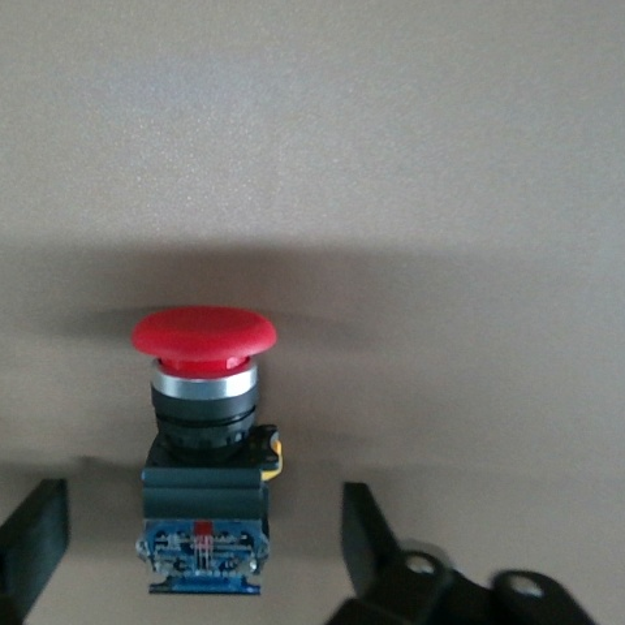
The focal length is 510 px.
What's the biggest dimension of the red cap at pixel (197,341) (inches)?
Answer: 1.5 inches
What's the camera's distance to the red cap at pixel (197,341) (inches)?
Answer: 5.1 inches
